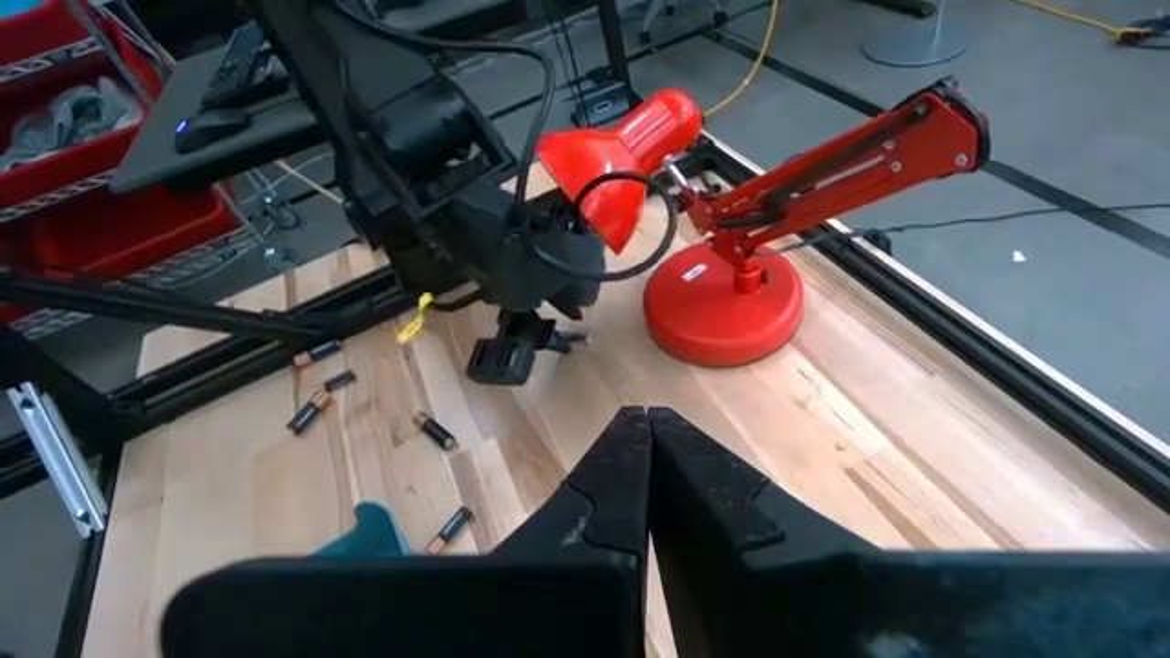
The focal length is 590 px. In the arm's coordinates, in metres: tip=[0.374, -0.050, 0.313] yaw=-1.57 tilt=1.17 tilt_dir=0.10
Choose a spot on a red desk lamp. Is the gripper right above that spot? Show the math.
Red desk lamp: pixel (733, 300)
Where the gripper would land: below the image
Gap right in the image ≈ 0.051 m
Gap up in the image ≈ 0.339 m
Image right, in the arm's axes = (cos(yaw), sin(yaw)) = (cos(-1.57), sin(-1.57)) = (0.001, -1.000)
Image up, in the arm's axes = (-sin(yaw), cos(yaw)) = (1.000, 0.001)
Move = gap right * image right + gap up * image up = 0.051 * (0.001, -1.000) + 0.339 * (1.000, 0.001) = (0.339, -0.051) m
Target = tip + move = (0.374, -0.050) + (0.339, -0.051) = (0.713, -0.101) m
Distance to move = sqrt(0.339^2 + (-0.051)^2) = 0.343 m
Lined up (within 0.02 m)? 0.343 >= 0.02, so no
